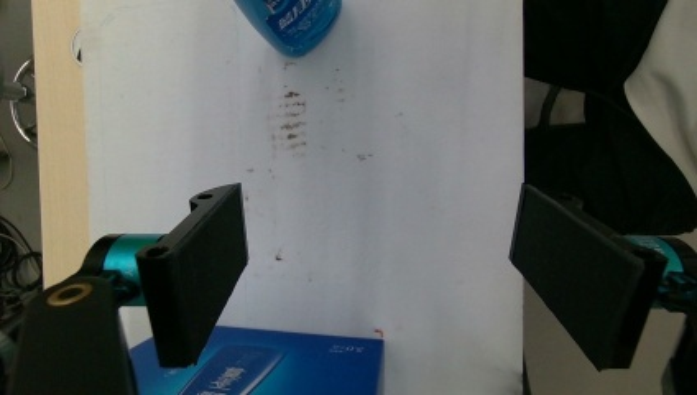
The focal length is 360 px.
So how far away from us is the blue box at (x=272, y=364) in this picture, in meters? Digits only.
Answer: 0.33
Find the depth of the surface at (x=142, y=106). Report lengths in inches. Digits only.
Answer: 17
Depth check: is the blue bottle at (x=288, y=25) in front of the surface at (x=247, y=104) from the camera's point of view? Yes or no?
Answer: Yes
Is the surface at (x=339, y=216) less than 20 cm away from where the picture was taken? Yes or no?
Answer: No
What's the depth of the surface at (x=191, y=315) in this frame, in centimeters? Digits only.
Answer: 8
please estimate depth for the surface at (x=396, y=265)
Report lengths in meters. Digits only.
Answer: 0.38
